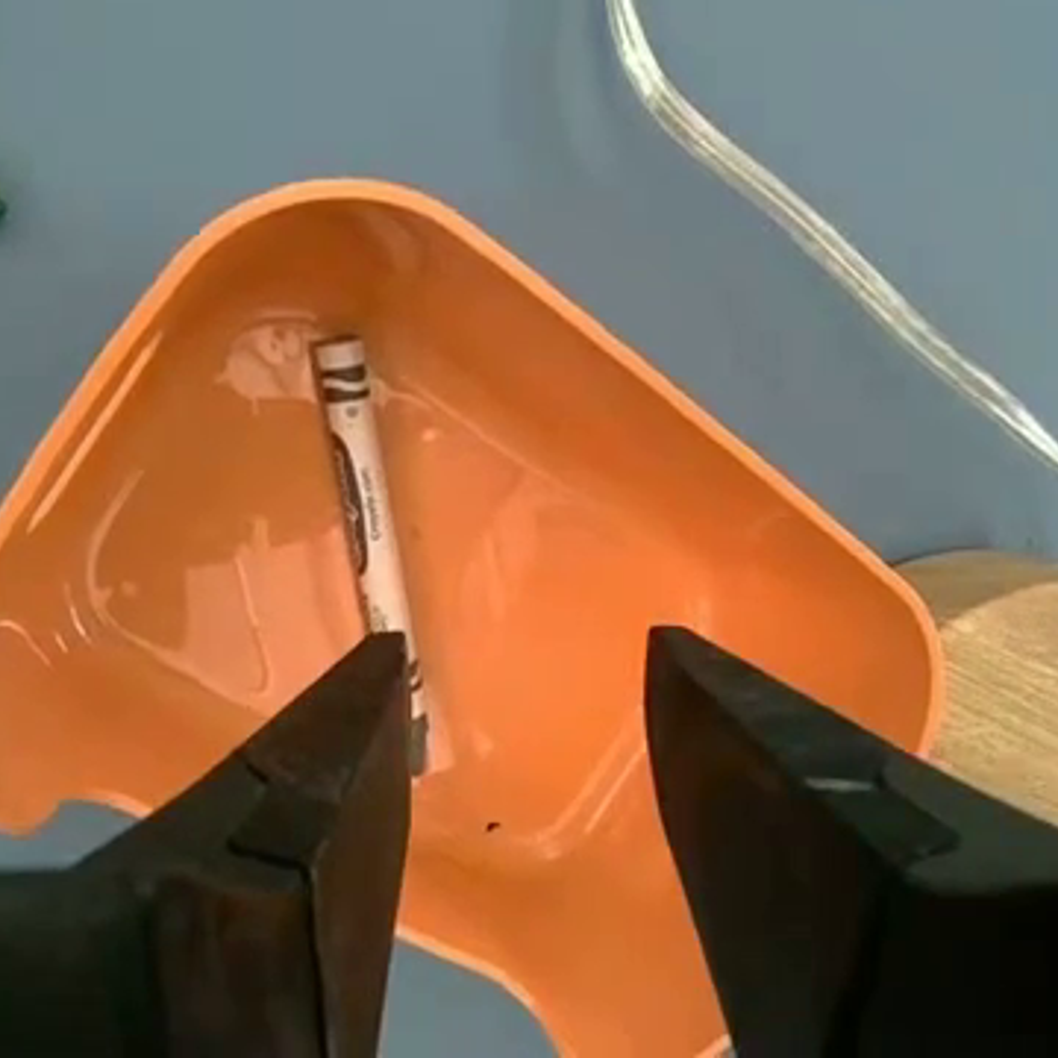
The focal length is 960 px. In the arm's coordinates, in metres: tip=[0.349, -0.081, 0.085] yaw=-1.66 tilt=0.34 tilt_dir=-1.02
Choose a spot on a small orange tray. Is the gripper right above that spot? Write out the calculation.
Small orange tray: pixel (83, 589)
Where the gripper would land: (376, 560)
Error right in the image ≈ -0.055 m
Error up in the image ≈ -0.003 m
Image right, in the arm's axes = (cos(yaw), sin(yaw)) = (cos(-1.66), sin(-1.66)) = (-0.089, -0.996)
Image up, in the arm's axes = (-sin(yaw), cos(yaw)) = (0.996, -0.089)
Move = error right × image right + error up × image up = -0.055 × (-0.089, -0.996) + (-0.003) × (0.996, -0.089) = (0.002, 0.055) m
Goal = tip + move = (0.349, -0.081) + (0.002, 0.055) = (0.351, -0.026) m
Length of the move = √(0.002² + 0.055²) = 0.055 m
Lined up (within 0.02 m)? 0.055 ≥ 0.02, so no
